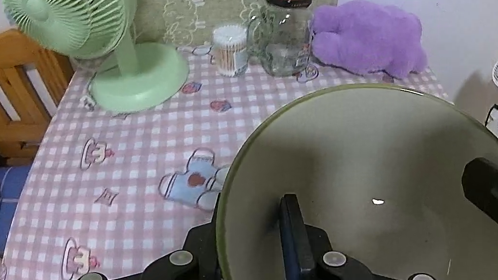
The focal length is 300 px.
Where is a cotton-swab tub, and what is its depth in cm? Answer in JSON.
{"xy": [229, 51], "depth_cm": 45.6}
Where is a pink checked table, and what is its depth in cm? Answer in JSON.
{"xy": [117, 154], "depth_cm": 38.1}
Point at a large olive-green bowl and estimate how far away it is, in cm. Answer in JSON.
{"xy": [373, 174], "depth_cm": 13.3}
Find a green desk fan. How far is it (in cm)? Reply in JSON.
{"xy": [74, 15], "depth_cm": 26.1}
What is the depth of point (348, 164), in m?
0.130
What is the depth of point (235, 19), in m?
0.528
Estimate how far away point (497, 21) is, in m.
0.520
